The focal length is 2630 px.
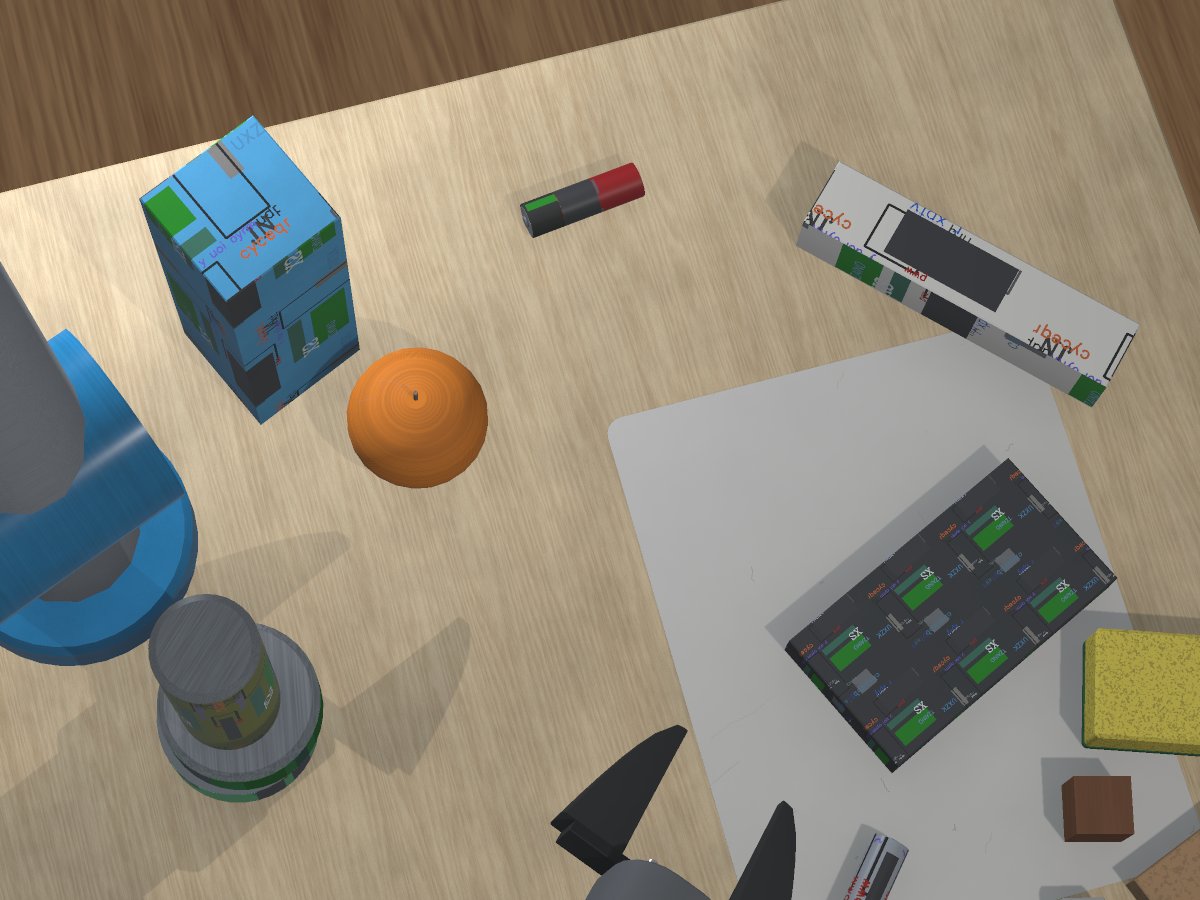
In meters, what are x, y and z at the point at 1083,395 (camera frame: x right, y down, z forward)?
(0.276, -0.031, 1.500)

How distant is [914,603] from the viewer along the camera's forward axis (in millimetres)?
1447

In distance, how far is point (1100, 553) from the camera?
1.485 m

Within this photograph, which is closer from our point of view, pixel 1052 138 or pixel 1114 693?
pixel 1114 693

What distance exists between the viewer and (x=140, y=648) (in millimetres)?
1448

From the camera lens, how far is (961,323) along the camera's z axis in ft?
4.927

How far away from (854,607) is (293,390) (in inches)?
13.20

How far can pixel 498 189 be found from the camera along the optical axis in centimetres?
153.3

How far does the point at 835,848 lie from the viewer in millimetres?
1432

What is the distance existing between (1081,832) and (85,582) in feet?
1.794

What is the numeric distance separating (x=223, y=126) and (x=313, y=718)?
3.345 feet

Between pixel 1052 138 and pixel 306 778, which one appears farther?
pixel 1052 138

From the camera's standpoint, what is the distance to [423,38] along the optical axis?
2315 millimetres

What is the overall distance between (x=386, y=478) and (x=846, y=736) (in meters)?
0.290

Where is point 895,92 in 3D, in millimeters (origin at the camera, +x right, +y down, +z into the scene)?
(175, -212, 1561)

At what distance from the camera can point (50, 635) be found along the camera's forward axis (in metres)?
1.412
